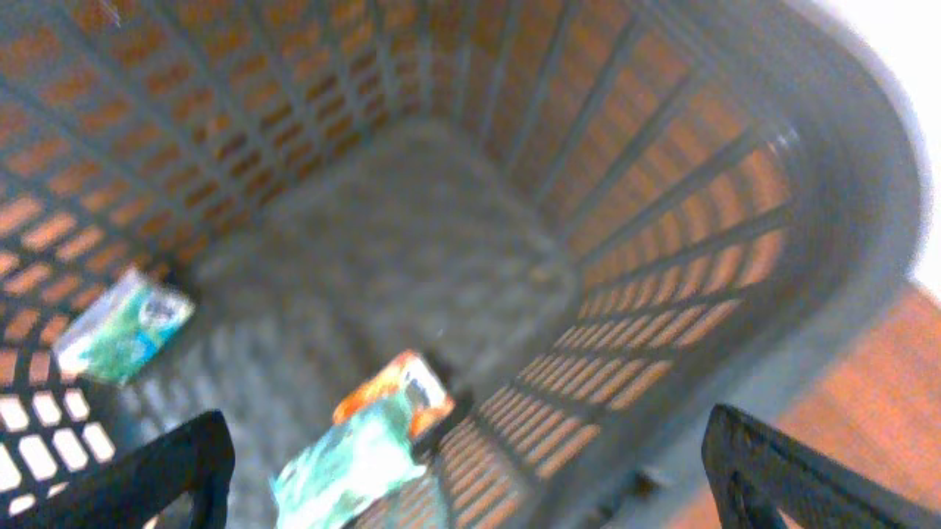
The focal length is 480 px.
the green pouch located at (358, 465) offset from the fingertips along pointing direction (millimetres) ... 143
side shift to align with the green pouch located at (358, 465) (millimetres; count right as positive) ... -71
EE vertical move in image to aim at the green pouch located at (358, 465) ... down
